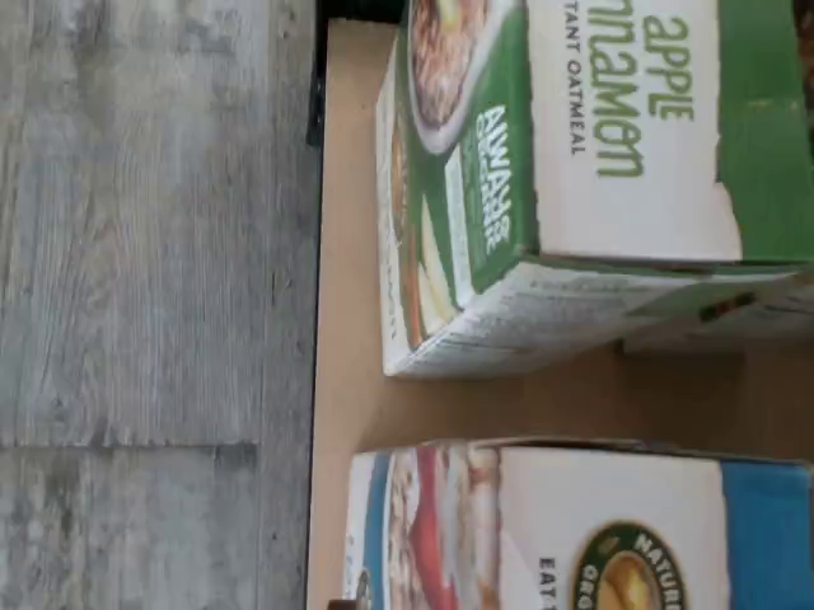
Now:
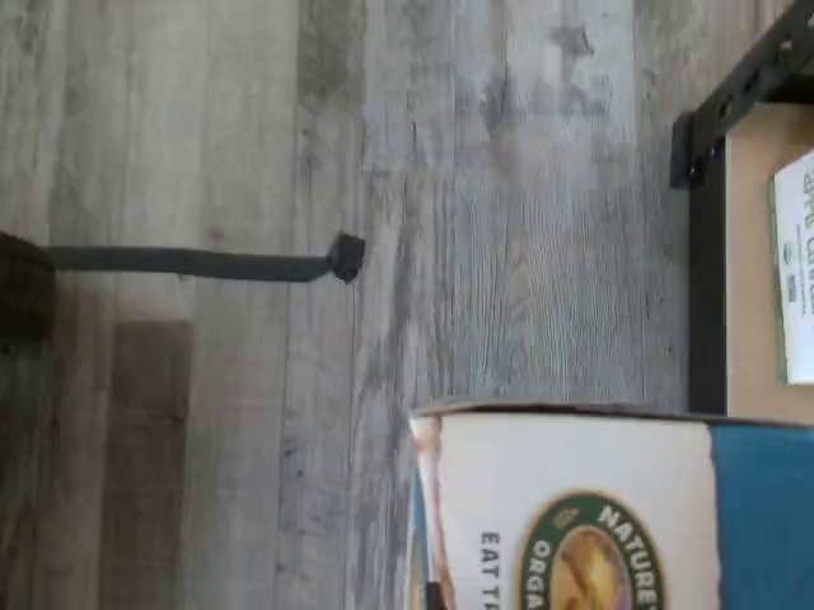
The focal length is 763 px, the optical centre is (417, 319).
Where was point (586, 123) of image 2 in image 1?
[206, 64]
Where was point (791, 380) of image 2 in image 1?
[384, 371]
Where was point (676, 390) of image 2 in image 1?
[302, 396]
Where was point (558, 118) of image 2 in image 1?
[170, 56]
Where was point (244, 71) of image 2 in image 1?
out of view
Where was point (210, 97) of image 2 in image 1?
out of view
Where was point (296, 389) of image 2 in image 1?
out of view
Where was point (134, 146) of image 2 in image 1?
out of view
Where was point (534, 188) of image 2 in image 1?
[132, 139]
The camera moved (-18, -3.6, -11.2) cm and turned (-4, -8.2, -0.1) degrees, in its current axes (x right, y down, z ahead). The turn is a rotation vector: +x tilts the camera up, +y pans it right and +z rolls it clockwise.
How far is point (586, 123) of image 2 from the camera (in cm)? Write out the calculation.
In image 1: (206, 64)
Lens distortion: small
Corrected for the turn = (206, 64) rotated by (4, 8.2, 0.1) degrees = (316, 11)
Disparity in x = 316 − 586 = -270 px
Pixels from centre = 316 − 417 = -101 px
Depth = (focal length × move right − pixels from centre × move ahead) / disparity = (763 × (-18) − (-101) × (-11.2)) / (-270) = (-13734 − 1131.2) / (-270) = -14865.2 / (-270) = 55.1 cm
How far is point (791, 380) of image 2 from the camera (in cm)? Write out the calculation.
In image 1: (384, 371)
Lens distortion: small
Corrected for the turn = (384, 371) rotated by (4, 8.2, 0.1) degrees = (493, 318)
Disparity in x = 493 − 791 = -298 px
Pixels from centre = 493 − 417 = 76 px
Depth = (focal length × move right − pixels from centre × move ahead) / disparity = (763 × (-18) − 76 × (-11.2)) / (-298) = (-13734 − (-851.2)) / (-298) = -12882.8 / (-298) = 43.2 cm
